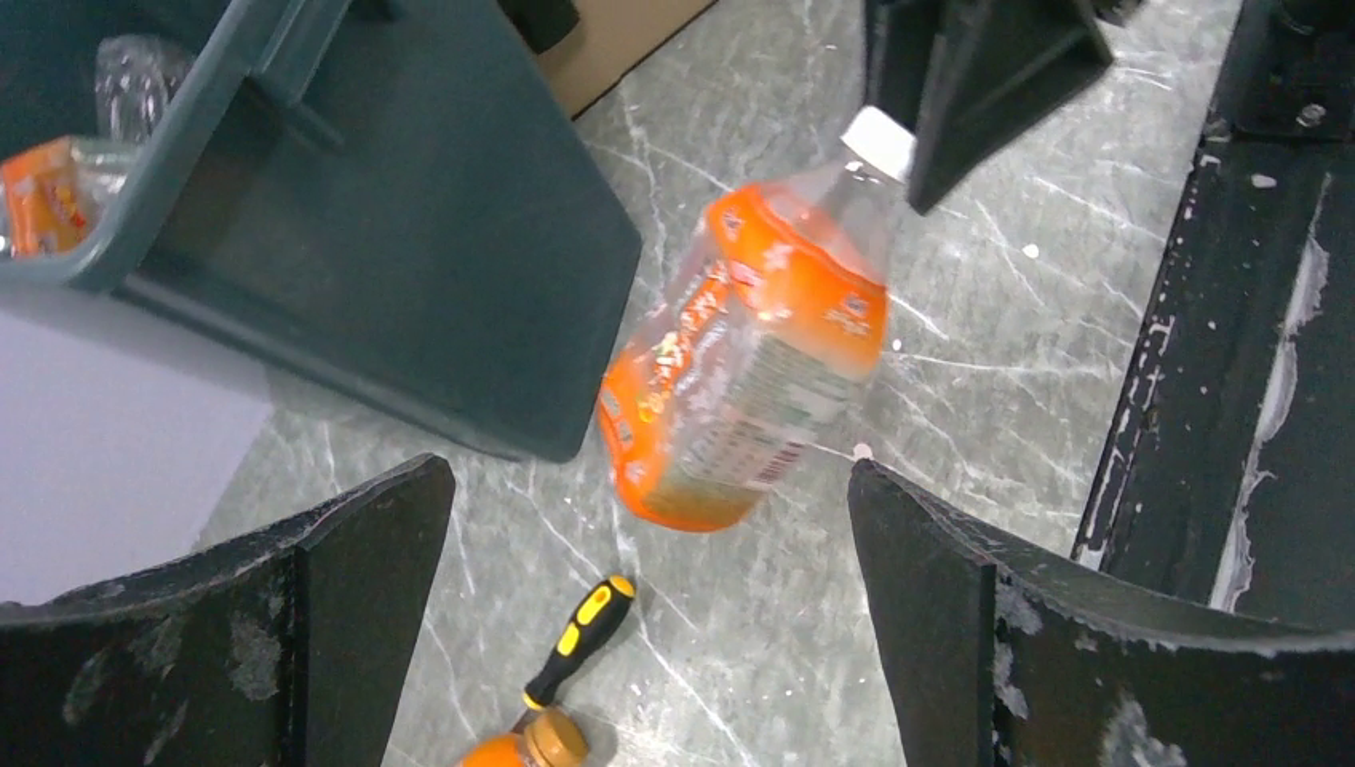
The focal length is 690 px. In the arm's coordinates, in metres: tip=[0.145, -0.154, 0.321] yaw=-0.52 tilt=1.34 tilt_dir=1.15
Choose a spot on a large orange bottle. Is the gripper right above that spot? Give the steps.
Large orange bottle: pixel (740, 368)
Spot straight below the gripper: (865, 619)
Offset right in the image: about -0.008 m
Offset up in the image: about 0.071 m
Image right, in the arm's axes = (cos(yaw), sin(yaw)) = (cos(-0.52), sin(-0.52)) = (0.868, -0.497)
Image up, in the arm's axes = (-sin(yaw), cos(yaw)) = (0.497, 0.868)
Move = offset right * image right + offset up * image up = -0.008 * (0.868, -0.497) + 0.071 * (0.497, 0.868) = (0.028, 0.066) m
Goal = tip + move = (0.145, -0.154) + (0.028, 0.066) = (0.173, -0.088) m
Length of the move = sqrt(0.028^2 + 0.066^2) = 0.072 m
Lined up (within 0.02 m)? 0.072 >= 0.02, so no
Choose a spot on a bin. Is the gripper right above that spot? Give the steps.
Bin: pixel (365, 219)
Spot straight below the gripper: (865, 619)
Offset right in the image: about -0.174 m
Offset up in the image: about 0.155 m
Image right, in the arm's axes = (cos(yaw), sin(yaw)) = (cos(-0.52), sin(-0.52)) = (0.868, -0.497)
Image up, in the arm's axes = (-sin(yaw), cos(yaw)) = (0.497, 0.868)
Move = offset right * image right + offset up * image up = -0.174 * (0.868, -0.497) + 0.155 * (0.497, 0.868) = (-0.074, 0.221) m
Goal = tip + move = (0.145, -0.154) + (-0.074, 0.221) = (0.071, 0.067) m
Length of the move = sqrt((-0.074)^2 + 0.221^2) = 0.233 m
Lined up (within 0.02 m)? 0.233 >= 0.02, so no
